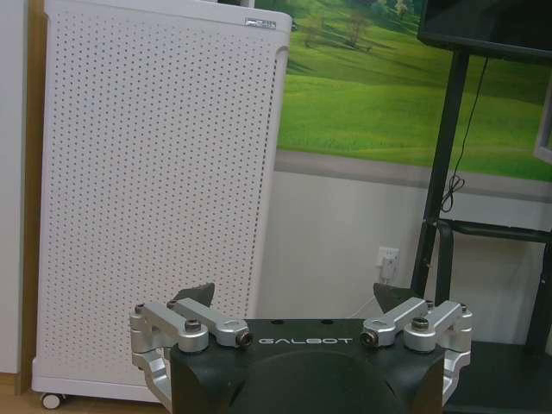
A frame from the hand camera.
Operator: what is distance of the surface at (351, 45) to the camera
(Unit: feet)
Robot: 4.2
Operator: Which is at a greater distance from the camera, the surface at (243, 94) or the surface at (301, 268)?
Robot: surface at (301, 268)
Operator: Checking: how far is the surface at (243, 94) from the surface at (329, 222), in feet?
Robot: 2.4
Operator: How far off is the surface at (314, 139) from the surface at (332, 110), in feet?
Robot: 0.4
